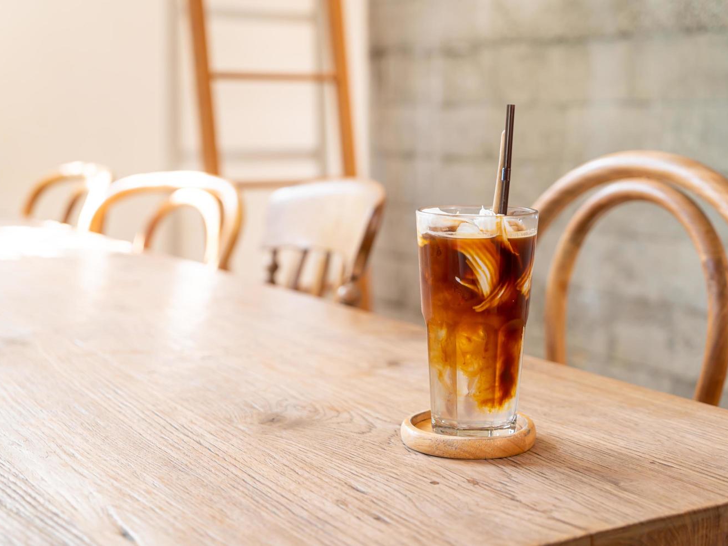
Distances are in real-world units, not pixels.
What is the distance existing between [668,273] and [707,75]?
0.54 metres

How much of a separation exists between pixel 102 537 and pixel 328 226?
0.91 metres

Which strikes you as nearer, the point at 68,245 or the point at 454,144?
the point at 68,245

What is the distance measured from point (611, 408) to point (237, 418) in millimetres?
268

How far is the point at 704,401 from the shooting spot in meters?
0.82

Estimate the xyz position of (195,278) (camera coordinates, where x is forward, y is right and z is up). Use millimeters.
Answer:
(1219, -230, -7)

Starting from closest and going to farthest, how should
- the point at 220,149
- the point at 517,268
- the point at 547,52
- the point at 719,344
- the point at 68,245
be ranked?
the point at 517,268, the point at 719,344, the point at 68,245, the point at 547,52, the point at 220,149

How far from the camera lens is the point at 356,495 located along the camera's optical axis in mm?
475

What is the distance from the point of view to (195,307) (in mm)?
1018

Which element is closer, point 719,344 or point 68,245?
point 719,344

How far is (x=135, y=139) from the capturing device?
3.33 meters

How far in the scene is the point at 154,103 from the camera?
3.36 metres

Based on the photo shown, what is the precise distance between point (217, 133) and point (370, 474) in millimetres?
2995

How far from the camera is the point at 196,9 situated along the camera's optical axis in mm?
3208

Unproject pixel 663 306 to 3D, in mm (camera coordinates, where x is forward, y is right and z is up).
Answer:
(2522, 840, -95)

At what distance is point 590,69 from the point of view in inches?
106

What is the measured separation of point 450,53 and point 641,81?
0.85 meters

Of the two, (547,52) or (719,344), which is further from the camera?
(547,52)

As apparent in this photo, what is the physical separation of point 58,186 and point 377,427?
2.86 metres

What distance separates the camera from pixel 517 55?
2.92 metres

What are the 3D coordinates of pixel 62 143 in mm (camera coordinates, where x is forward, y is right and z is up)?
(3207, -1080, 464)

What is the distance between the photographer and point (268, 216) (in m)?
1.41

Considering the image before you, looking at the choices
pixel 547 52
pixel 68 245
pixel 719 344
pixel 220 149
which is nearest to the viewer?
pixel 719 344
